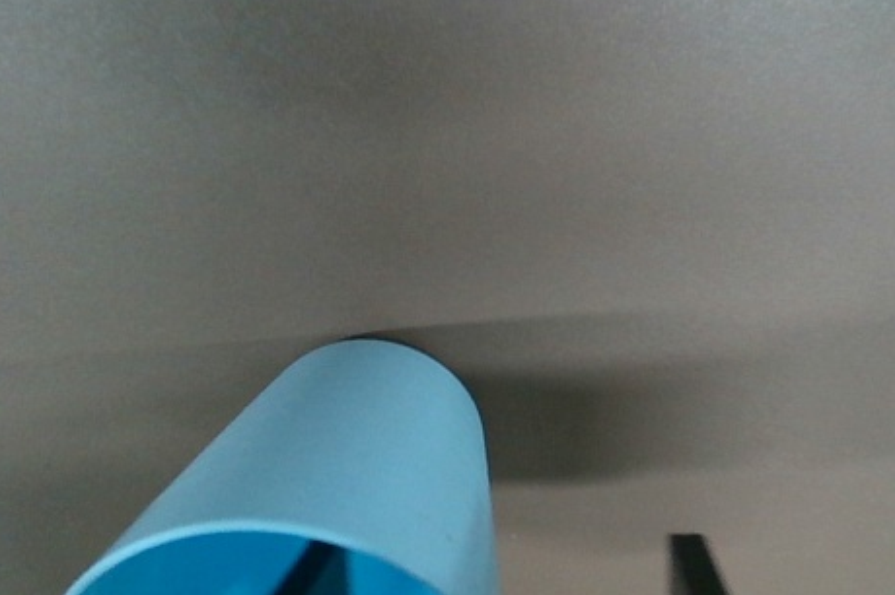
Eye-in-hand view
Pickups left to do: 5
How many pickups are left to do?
5 pickups
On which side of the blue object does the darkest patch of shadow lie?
On its right side
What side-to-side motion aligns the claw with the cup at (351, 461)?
2.7 centimeters left, approximately.
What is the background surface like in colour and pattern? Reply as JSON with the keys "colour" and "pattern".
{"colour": "greyish brown", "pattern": "plain"}
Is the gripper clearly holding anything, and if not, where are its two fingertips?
It isn't clearly gripping anything yet; one dark fingertip is at the mouth of the blue cup and the other is out to its right.
